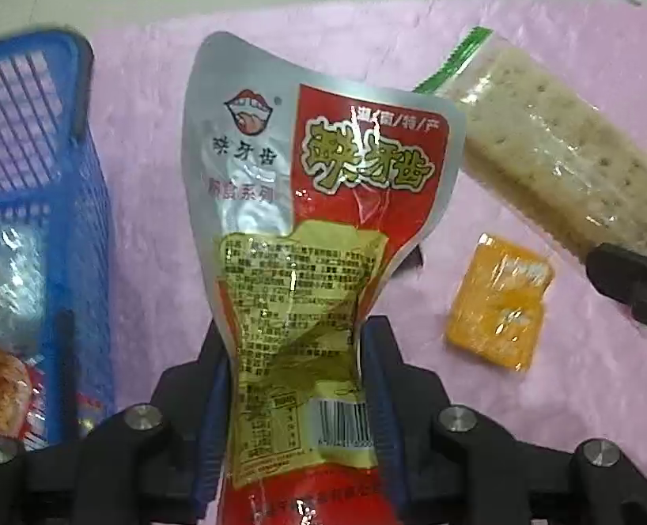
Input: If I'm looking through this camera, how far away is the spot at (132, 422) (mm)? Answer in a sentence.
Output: Relative to the camera, the spot at (132, 422) sits at a depth of 78 mm.
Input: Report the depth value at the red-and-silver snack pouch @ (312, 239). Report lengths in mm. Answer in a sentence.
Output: Measured from the camera, the red-and-silver snack pouch @ (312, 239) is 115 mm away.
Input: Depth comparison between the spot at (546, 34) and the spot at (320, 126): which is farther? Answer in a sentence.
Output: Checking the spot at (546, 34) against the spot at (320, 126), the farther from the camera turns out to be the spot at (546, 34).
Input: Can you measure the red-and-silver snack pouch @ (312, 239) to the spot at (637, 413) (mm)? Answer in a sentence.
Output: Measured in 3D, the distance from the red-and-silver snack pouch @ (312, 239) to the spot at (637, 413) is 304 mm.
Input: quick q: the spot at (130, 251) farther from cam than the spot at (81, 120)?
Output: Yes.
